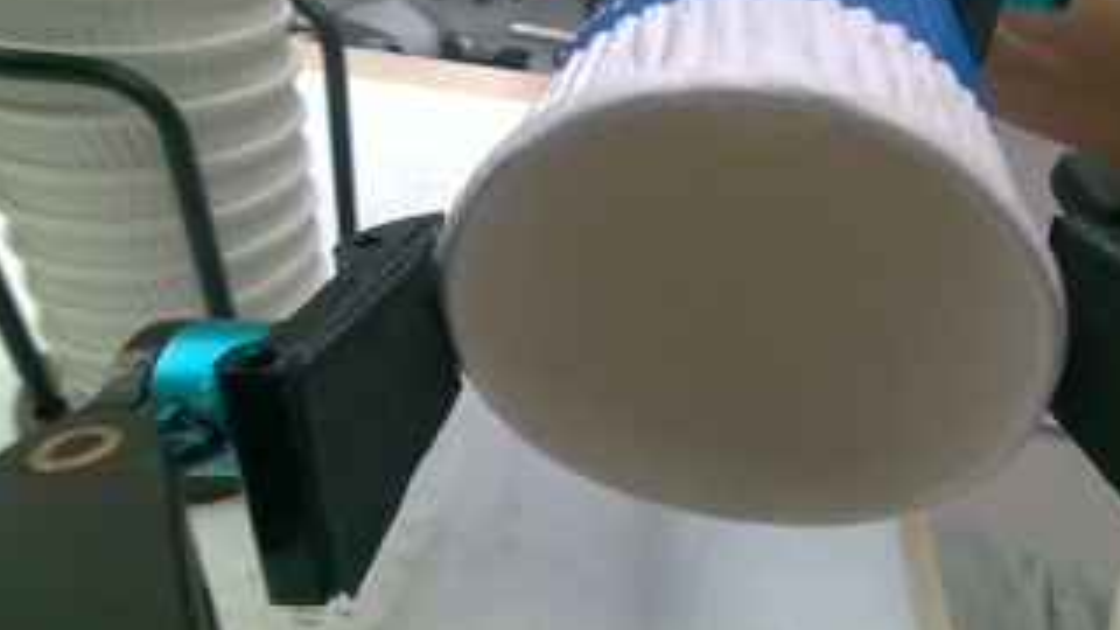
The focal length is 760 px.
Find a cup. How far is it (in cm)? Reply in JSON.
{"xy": [757, 306], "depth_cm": 8.2}
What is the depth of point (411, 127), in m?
0.465
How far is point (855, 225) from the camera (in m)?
0.074
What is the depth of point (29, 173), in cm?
18.1
